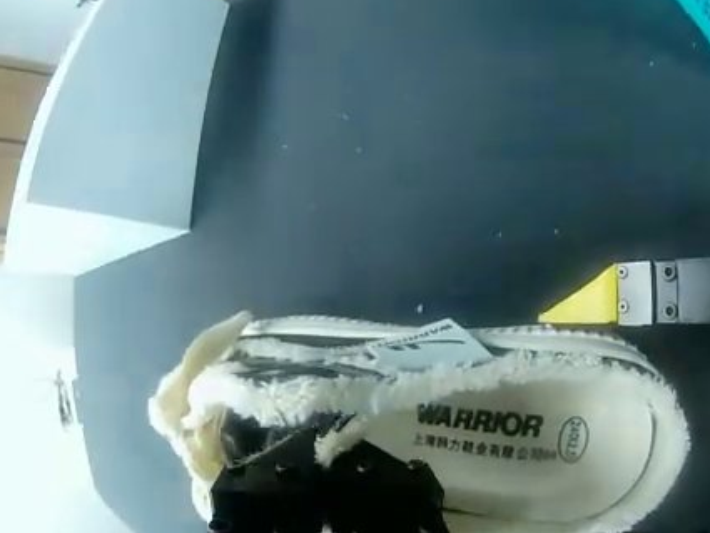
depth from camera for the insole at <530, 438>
108 mm

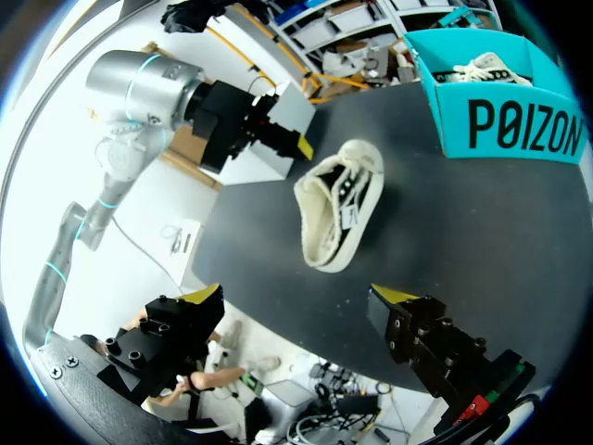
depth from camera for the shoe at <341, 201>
281 mm

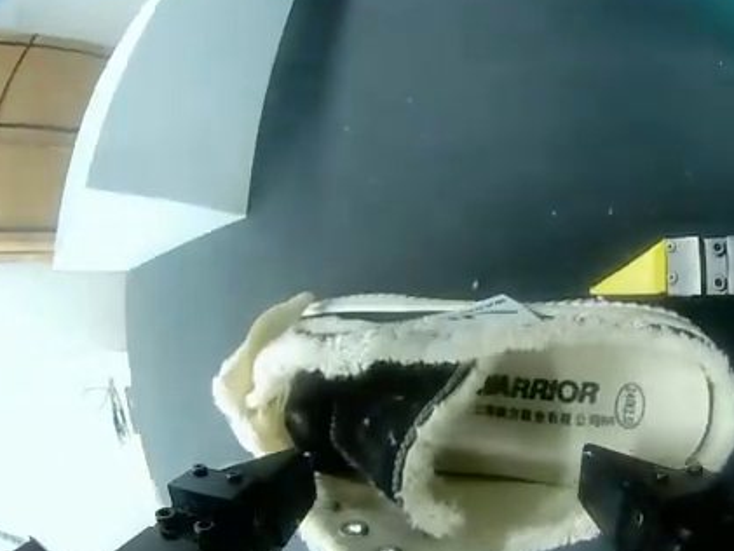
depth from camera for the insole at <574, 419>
116 mm

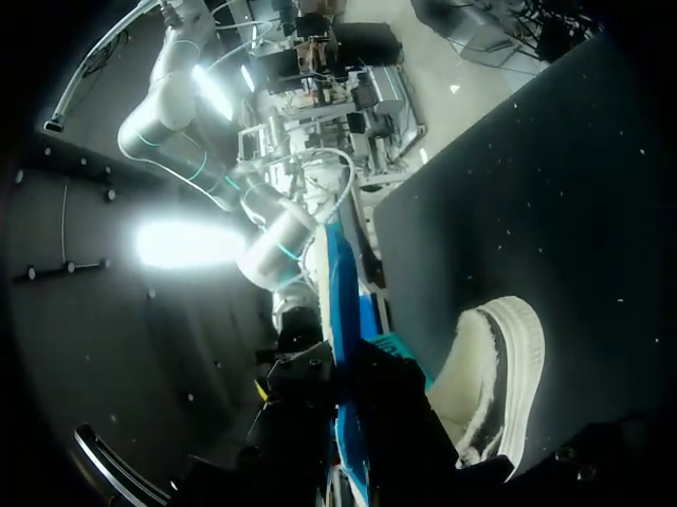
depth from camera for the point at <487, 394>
115 mm

